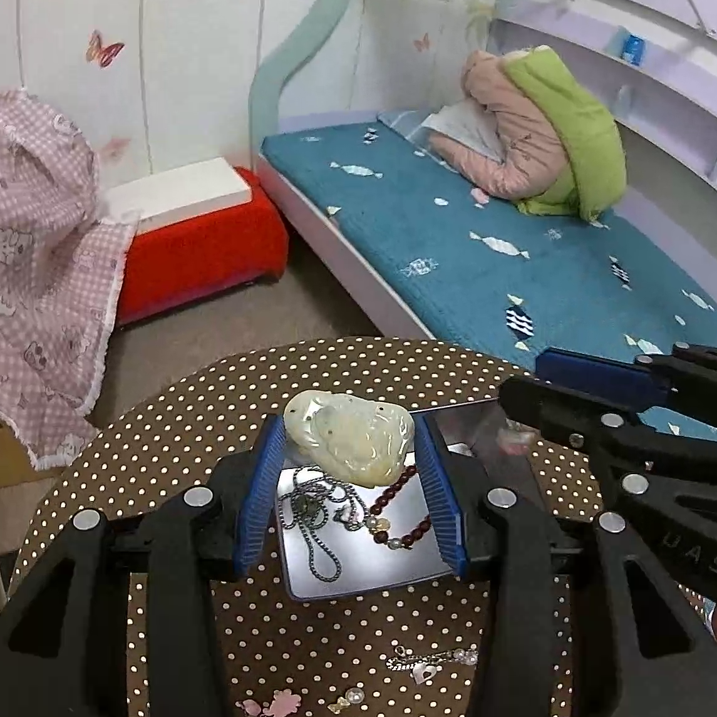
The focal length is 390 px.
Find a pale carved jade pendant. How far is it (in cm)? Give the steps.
Location: (349, 435)
Edges: (285, 425), (408, 452)
Apparent span = √((408 − 285)² + (452 − 425)²) = 126 px
True span ≈ 4.1 cm
Depth = focal length × true span ÷ apparent span = 390 × 4.1 ÷ 126 = 12.7 cm
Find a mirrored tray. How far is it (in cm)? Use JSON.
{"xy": [381, 569], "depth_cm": 20.6}
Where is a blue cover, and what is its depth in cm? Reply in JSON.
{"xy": [474, 225], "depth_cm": 102.3}
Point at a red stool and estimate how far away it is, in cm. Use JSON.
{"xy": [204, 250], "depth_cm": 109.9}
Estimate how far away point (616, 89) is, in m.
1.004
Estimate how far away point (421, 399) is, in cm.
29.8
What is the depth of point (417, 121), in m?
1.376
